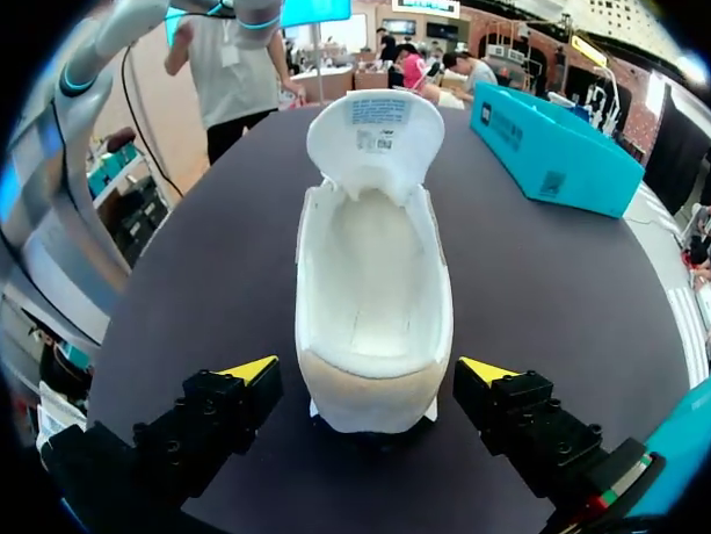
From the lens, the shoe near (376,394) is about 9 centimetres away.
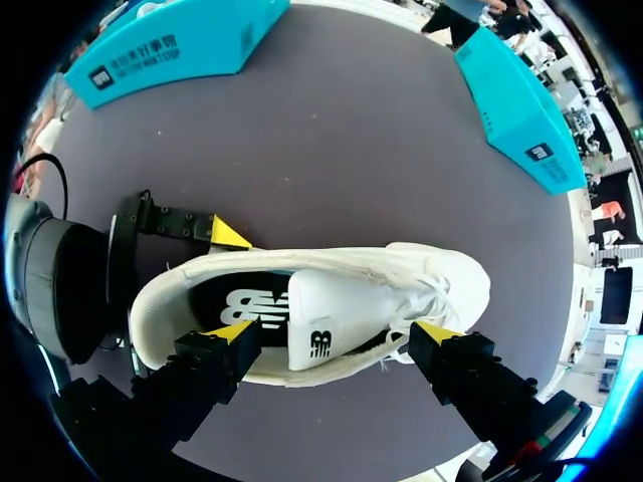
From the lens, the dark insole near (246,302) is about 14 centimetres away.
